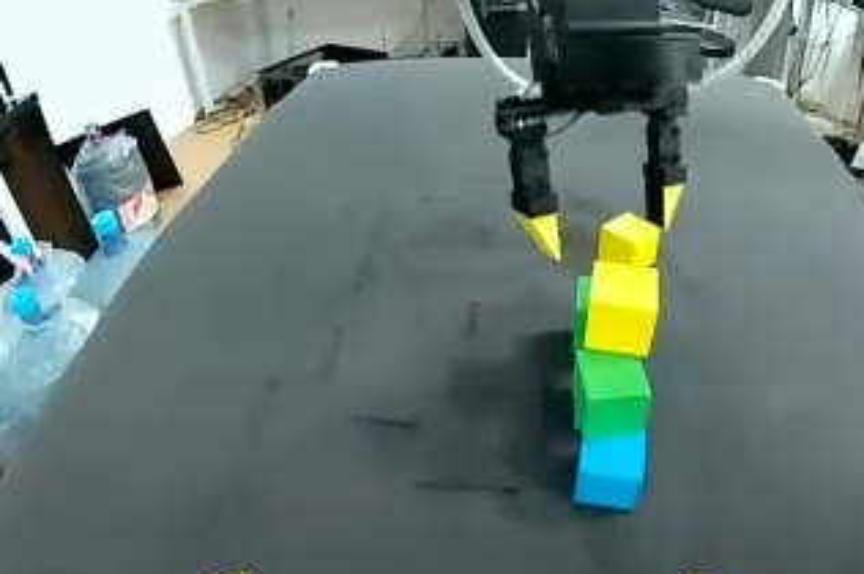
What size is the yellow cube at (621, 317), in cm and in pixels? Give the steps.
Physical size ≈ 3.9 cm
Edges: (617, 351), (628, 266)
Size in the image = √((628 - 617)² + (351 - 266)²) = 86 px
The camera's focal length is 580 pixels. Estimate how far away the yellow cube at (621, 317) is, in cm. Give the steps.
Distance = focal length · physical size / size in the image = 580 · 3.9 / 86 = 26.3 cm
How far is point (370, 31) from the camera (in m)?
2.882
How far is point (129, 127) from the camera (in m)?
1.749
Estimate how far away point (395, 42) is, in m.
2.908
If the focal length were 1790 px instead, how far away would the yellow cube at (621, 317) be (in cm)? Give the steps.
Distance = focal length · physical size / size in the image = 1790 · 3.9 / 86 = 81.2 cm
